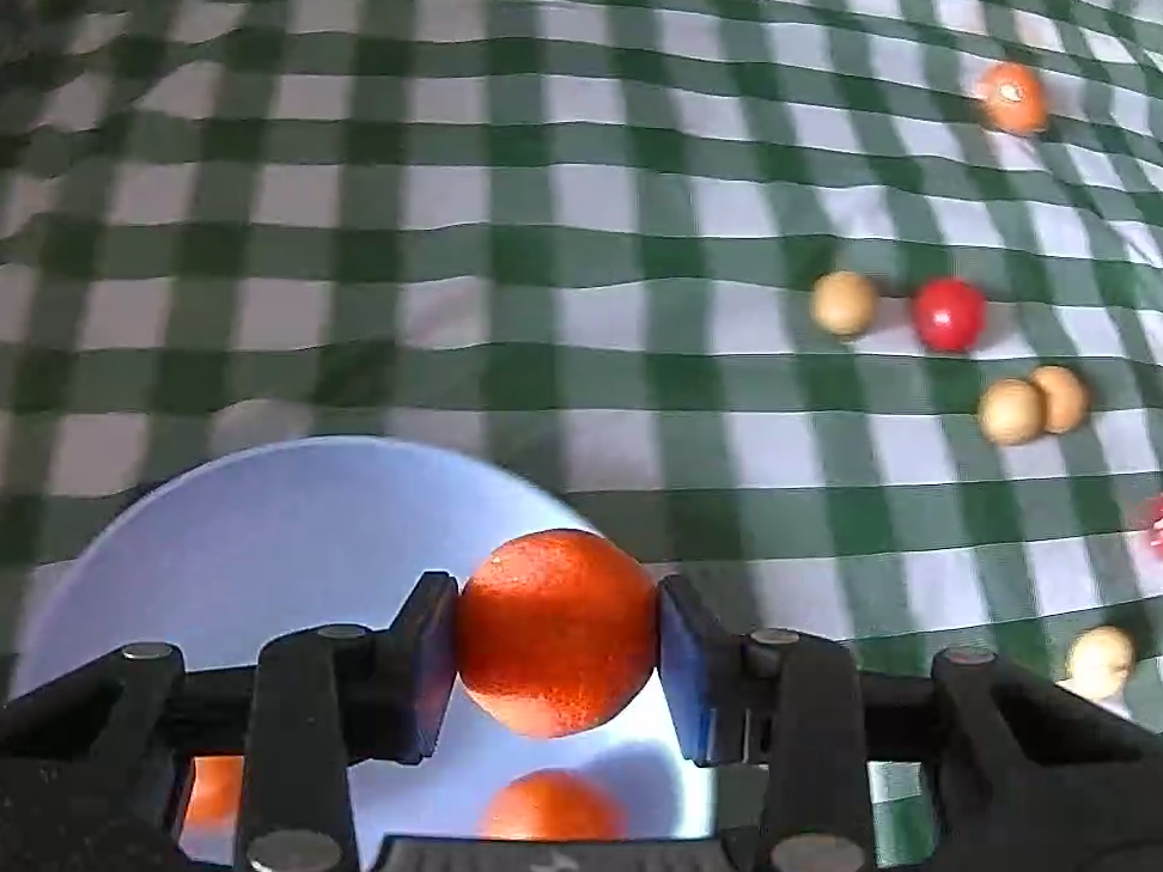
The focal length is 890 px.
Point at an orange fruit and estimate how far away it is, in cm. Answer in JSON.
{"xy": [558, 632], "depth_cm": 12.5}
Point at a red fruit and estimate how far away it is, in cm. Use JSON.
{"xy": [949, 312], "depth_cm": 34.2}
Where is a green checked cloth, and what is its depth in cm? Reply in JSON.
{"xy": [588, 61], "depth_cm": 40.2}
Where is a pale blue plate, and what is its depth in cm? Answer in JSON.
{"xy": [276, 540], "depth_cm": 25.9}
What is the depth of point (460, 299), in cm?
32.8
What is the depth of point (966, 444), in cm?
33.2
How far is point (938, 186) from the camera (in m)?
0.400
